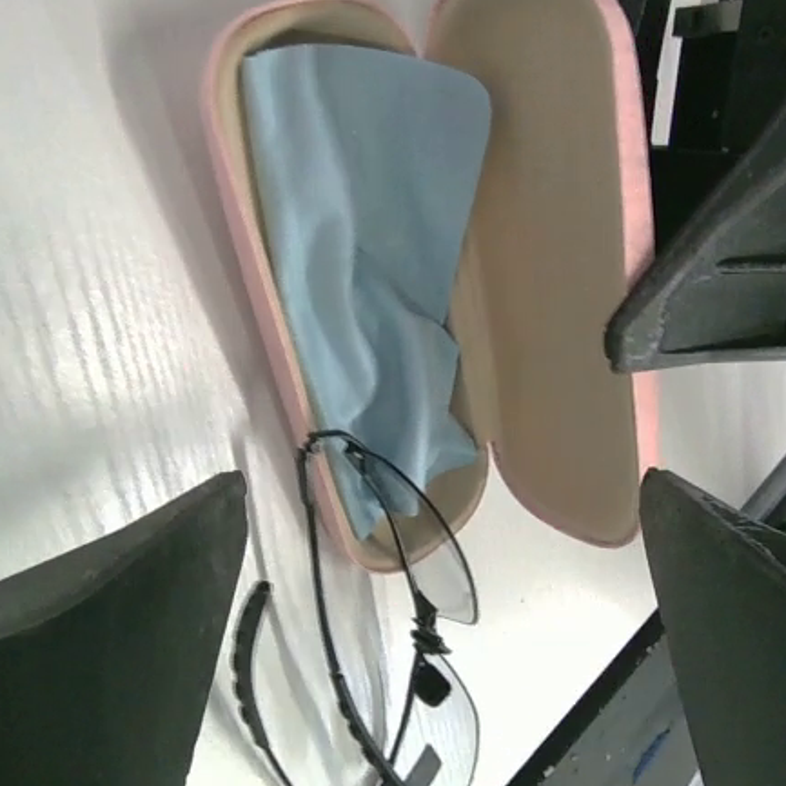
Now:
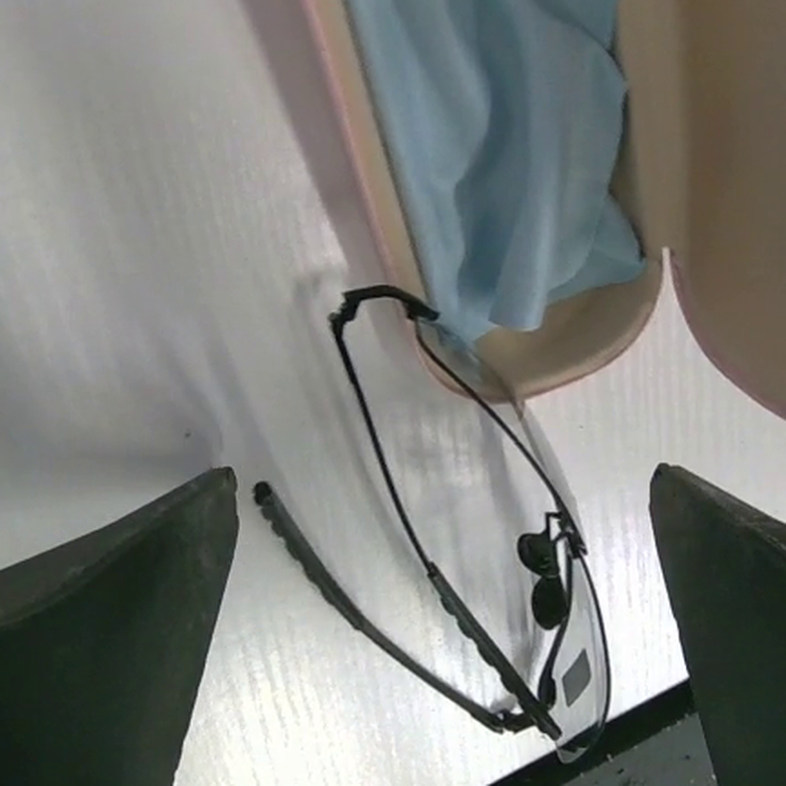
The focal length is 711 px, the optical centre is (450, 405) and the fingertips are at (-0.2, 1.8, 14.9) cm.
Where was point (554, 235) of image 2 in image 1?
[426, 441]
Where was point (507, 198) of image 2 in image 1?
[391, 418]
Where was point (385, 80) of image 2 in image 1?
[305, 346]
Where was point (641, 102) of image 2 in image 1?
[468, 356]
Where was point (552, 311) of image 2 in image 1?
[425, 491]
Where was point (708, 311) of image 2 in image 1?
[521, 476]
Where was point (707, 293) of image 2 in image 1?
[518, 465]
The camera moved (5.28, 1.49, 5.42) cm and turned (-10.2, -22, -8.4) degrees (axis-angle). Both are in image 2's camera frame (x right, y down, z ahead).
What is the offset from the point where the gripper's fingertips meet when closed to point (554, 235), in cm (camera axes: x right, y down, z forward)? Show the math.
Match in image 1: (426, 441)
Lens distortion: small
Corrected for the turn = (426, 441) rotated by (10.2, 22, 8.4) degrees = (715, 328)
Parallax in x = 715 - 554 = 161 px
Pixels from centre = 715 - 450 = 265 px
Depth = (focal length * move right - pixels from centre * move ahead) / parallax = (711 * 5.28 - 265 * 5.42) / 161 = (3754.08 - 1436.3) / 161 = 2317.78 / 161 = 14.4 cm
Right of the camera = (x - centre x) * depth / focal length = (554 - 450) * 14.4 / 711 = 2.1 cm
Down from the camera = (y - centre y) * depth / focal length = (235 - 405) * 14.4 / 711 = -3.4 cm
Offset = (right, down, depth) - fingertips = (2.1, -3.4, 14.4) - (-0.2, 1.8, 14.9) = (2.3, -5.2, -0.5) cm
Is that point where the fingertips would close? no
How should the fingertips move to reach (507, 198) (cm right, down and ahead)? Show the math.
Match in image 1: (391, 418)
Lens distortion: small
Corrected for the turn = (391, 418) rotated by (10.2, 22, 8.4) degrees = (680, 299)
Parallax in x = 680 - 507 = 173 px
Pixels from centre = 680 - 450 = 230 px
Depth = (focal length * move right - pixels from centre * move ahead) / parallax = (711 * 5.28 - 230 * 5.42) / 173 = (3754.08 - 1246.6) / 173 = 2507.48 / 173 = 14.5 cm
Right of the camera = (x - centre x) * depth / focal length = (507 - 450) * 14.5 / 711 = 1.2 cm
Down from the camera = (y - centre y) * depth / focal length = (198 - 405) * 14.5 / 711 = -4.2 cm
Offset = (right, down, depth) - fingertips = (1.2, -4.2, 14.5) - (-0.2, 1.8, 14.9) = (1.4, -6.0, -0.4) cm
Is that point where the fingertips would close? no
